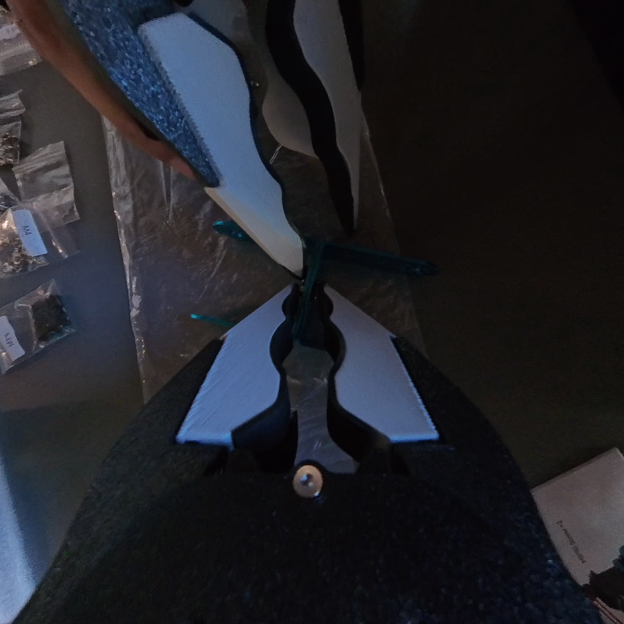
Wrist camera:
### What depth would a depth sensor at the camera report for the point at column 69, row 373?
A: 17.1 centimeters B: 11.0 centimeters
A: 17.1 centimeters

### Please report the distance between the lens and the point at column 427, row 387.
A: 7.6 centimeters B: 4.8 centimeters
A: 7.6 centimeters

### What's the depth of the point at column 613, row 46 in this frame?
A: 29.7 centimeters B: 59.1 centimeters C: 117.4 centimeters D: 14.9 centimeters
D: 14.9 centimeters

### depth of the point at column 322, row 372
A: 26.9 centimeters B: 15.7 centimeters C: 9.2 centimeters D: 45.9 centimeters
B: 15.7 centimeters

### What's the distance to the point at column 619, row 581 from the camera position?
A: 7.6 centimeters B: 13.4 centimeters
B: 13.4 centimeters

### I'd like the distance from the camera to the point at column 428, row 277.
A: 33.1 centimeters B: 15.6 centimeters
B: 15.6 centimeters

### The point at column 69, row 373 and the point at column 427, row 387: distance?
A: 7.2 centimeters B: 12.5 centimeters C: 21.5 centimeters
C: 21.5 centimeters

